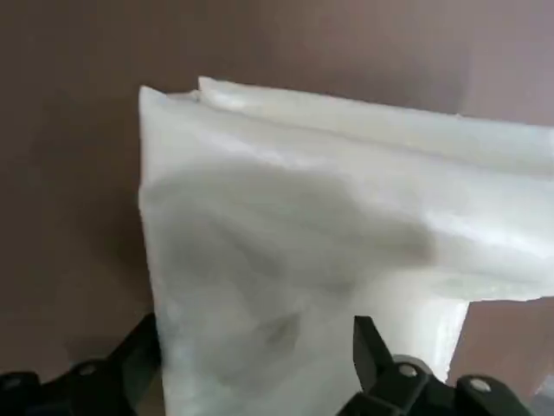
- How far does the camera sit from the surface at column 423, row 139? A rough figure will do.
- 157 mm or so.
- Tell me the distance from the viewpoint to the surface at column 499, row 62. A rough figure will do.
- Roughly 205 mm from the viewpoint.
- depth of the surface at column 74, row 165
A rough figure will do.
- Approximately 108 mm.
- How far away does the surface at column 412, row 113 sit from the point where this was shot? A rough figure will do.
- About 154 mm from the camera.
- How far back from the lens is the surface at column 174, row 236? A rough figure will do.
- About 132 mm.
- Estimate depth: the surface at column 175, row 29. A rough figure will do.
- 110 mm or so.
- what depth is the surface at column 228, row 87 at
A rough figure will do.
- The depth is 124 mm.
